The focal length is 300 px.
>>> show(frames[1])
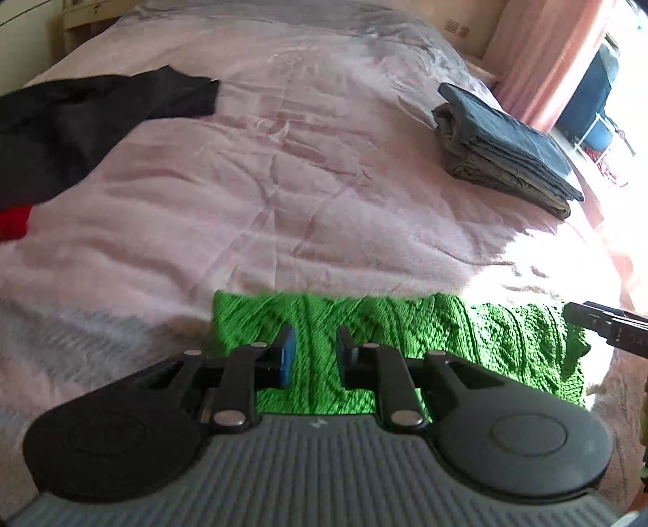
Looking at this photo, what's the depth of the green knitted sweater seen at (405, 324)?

Its depth is about 23.0 cm.

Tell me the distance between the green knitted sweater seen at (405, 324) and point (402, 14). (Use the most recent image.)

I get 135.2 cm.

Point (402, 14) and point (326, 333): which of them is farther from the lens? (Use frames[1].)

Point (402, 14) is the more distant one.

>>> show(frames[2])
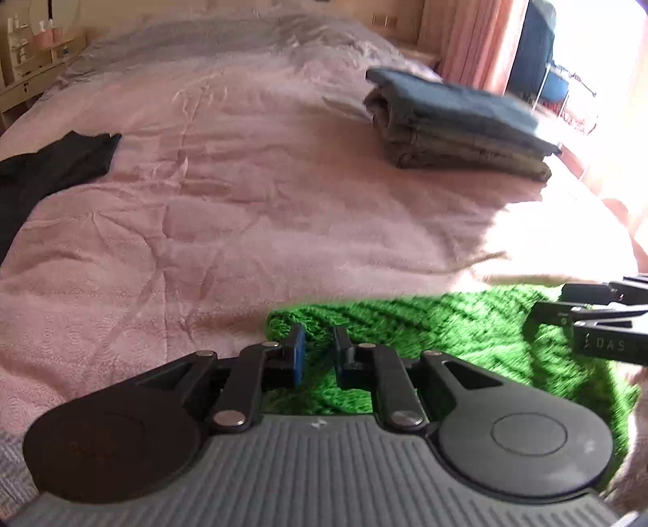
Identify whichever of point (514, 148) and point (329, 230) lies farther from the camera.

Point (514, 148), I'd say.

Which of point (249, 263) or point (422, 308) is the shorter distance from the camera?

It's point (422, 308).

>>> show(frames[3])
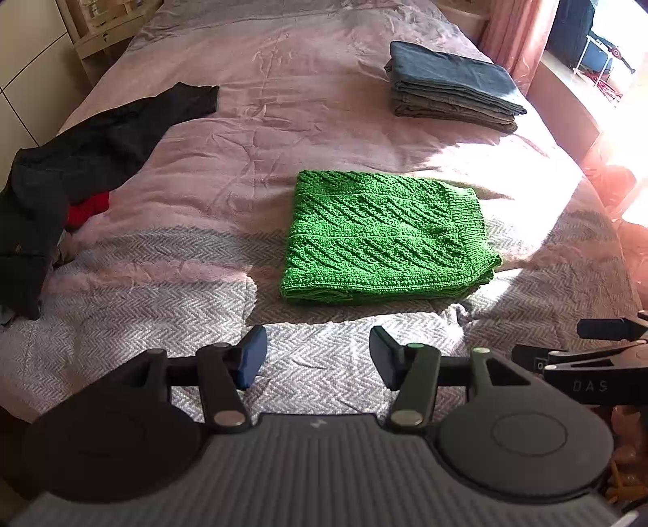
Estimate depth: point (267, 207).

46.1 cm from the camera.

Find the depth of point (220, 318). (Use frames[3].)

The camera is 35.1 cm from point (220, 318).

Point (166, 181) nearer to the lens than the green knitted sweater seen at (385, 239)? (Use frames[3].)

No.

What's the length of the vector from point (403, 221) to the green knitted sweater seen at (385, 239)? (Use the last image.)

I get 4.8 cm.

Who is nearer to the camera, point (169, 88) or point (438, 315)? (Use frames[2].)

Going with point (438, 315).

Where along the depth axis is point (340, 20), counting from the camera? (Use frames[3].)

It's about 87.3 cm away.

